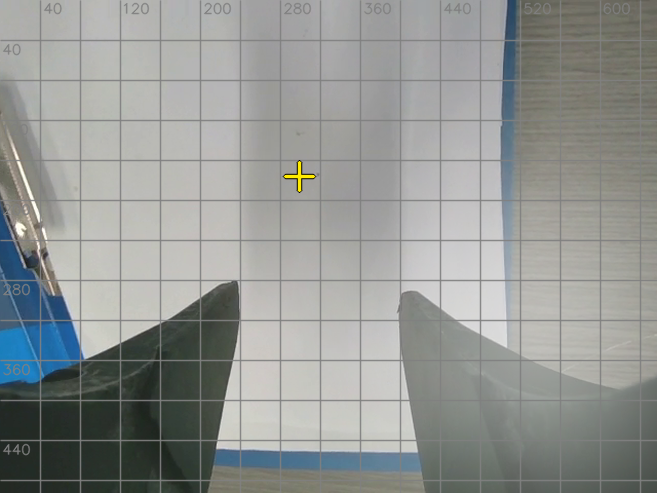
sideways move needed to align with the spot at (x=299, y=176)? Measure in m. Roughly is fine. left: 0.01 m
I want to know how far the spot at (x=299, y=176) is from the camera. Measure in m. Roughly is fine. 0.19 m
